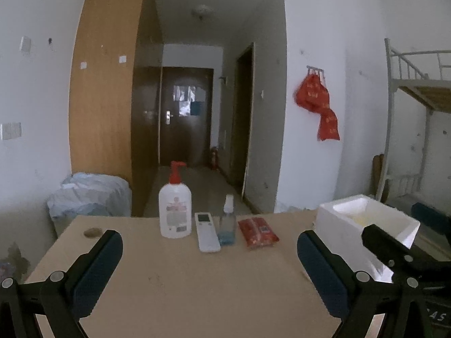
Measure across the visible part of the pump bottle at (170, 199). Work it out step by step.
Actual size: about 7.8 cm
Endpoints: (158, 199), (191, 199)
Apparent size = 191 - 158 = 33 px
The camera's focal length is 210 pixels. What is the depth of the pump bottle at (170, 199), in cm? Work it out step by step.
Depth = focal length * actual size / apparent size = 210 * 7.8 / 33 = 49.6 cm
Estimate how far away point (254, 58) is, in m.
2.13
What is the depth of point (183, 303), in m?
0.30
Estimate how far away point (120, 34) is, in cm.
130.4
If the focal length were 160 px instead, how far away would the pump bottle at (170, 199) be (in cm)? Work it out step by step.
Depth = focal length * actual size / apparent size = 160 * 7.8 / 33 = 37.8 cm
